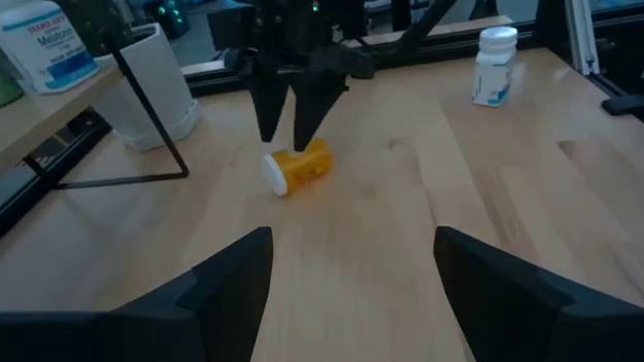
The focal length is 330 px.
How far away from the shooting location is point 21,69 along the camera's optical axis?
0.275 metres

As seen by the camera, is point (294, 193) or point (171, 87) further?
point (171, 87)

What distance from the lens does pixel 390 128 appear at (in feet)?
1.368

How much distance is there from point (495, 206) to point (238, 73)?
0.932 feet

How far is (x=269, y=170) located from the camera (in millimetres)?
341

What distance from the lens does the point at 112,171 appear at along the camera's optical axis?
1.505 ft

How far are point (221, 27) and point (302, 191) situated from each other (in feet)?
0.563

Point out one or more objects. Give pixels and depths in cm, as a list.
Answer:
- bottle (299, 169): 34.5 cm

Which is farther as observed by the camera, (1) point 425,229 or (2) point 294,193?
(2) point 294,193

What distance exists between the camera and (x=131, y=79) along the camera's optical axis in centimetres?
33.5

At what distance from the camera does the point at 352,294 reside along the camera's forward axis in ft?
0.824

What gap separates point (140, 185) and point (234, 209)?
15.5cm

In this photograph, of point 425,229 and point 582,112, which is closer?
point 425,229

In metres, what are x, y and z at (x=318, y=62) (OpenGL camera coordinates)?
(-0.003, 0.098, -0.275)

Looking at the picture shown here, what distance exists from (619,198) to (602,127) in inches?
4.47

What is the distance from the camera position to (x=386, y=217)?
0.304 metres

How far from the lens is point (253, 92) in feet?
1.186

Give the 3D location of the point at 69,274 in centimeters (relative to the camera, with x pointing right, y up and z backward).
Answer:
(-24.6, -9.1, -32.3)
